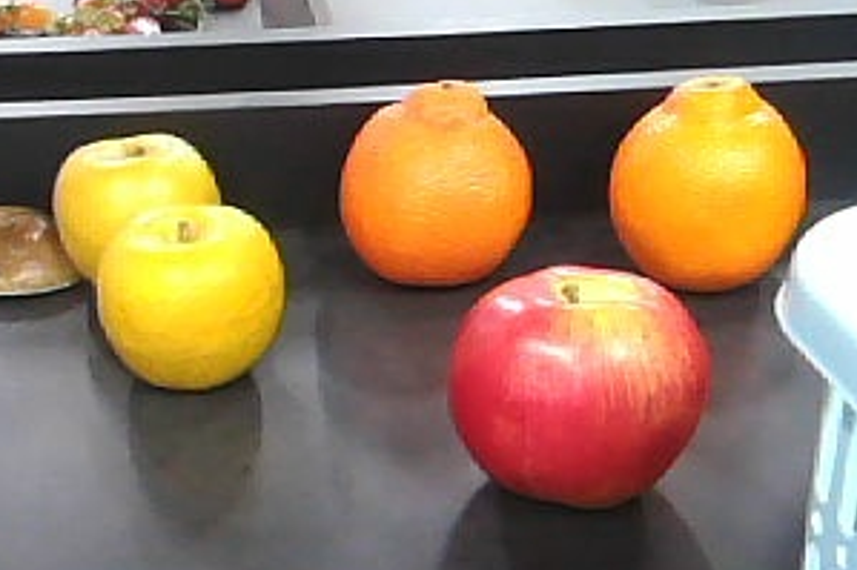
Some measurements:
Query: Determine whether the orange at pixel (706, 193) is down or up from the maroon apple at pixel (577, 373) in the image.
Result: up
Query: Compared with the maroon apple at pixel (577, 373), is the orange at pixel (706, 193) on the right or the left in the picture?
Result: right
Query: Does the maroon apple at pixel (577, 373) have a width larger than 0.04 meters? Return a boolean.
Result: true
